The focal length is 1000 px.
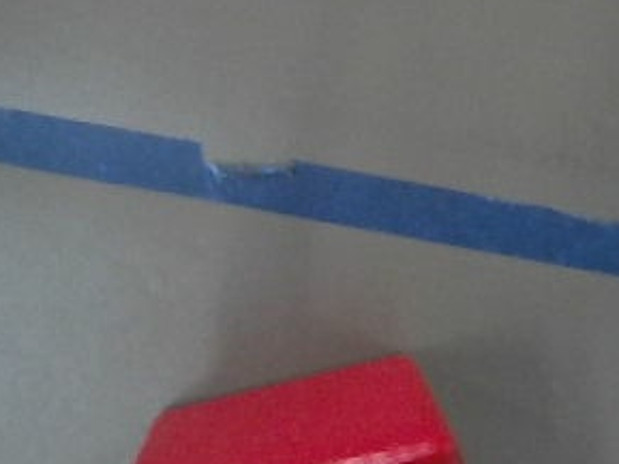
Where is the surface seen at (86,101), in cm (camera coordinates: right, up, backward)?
(-3.9, 2.3, -17.4)

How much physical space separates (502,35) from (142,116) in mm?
64

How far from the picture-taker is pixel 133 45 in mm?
173

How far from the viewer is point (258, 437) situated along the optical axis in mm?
154

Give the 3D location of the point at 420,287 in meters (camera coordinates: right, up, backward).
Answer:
(0.020, -0.010, -0.178)

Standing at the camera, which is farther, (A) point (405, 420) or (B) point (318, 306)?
(B) point (318, 306)

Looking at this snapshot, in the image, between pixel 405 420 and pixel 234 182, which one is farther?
pixel 234 182

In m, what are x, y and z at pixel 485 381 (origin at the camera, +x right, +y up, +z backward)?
(0.032, -0.027, -0.181)

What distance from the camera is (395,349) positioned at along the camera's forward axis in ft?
0.59

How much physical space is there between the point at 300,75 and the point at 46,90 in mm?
44

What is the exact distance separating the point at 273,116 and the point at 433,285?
0.136ft

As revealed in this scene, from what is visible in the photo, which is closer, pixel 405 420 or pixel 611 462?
pixel 405 420

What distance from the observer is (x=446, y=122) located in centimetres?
17.5

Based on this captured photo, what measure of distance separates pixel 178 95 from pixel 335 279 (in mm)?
43

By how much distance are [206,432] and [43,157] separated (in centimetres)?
5.6

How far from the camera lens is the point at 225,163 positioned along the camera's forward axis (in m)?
0.17

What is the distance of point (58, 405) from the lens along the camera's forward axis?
18.0cm

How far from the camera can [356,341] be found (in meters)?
0.18

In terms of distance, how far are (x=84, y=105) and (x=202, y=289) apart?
38 mm

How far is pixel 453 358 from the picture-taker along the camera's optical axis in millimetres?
180

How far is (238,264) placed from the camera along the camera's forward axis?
0.18m
